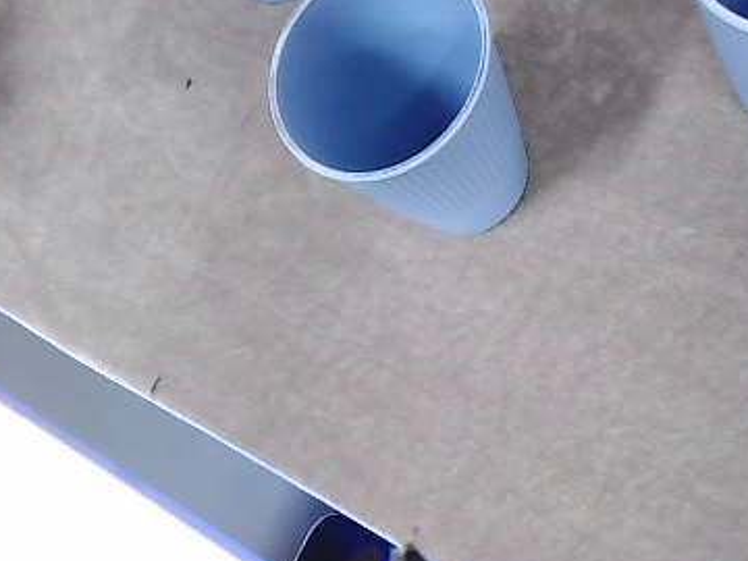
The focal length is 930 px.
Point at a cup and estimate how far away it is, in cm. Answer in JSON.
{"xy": [389, 96], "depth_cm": 39.0}
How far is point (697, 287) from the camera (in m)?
0.38
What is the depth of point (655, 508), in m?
0.37
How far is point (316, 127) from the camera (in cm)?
34.3
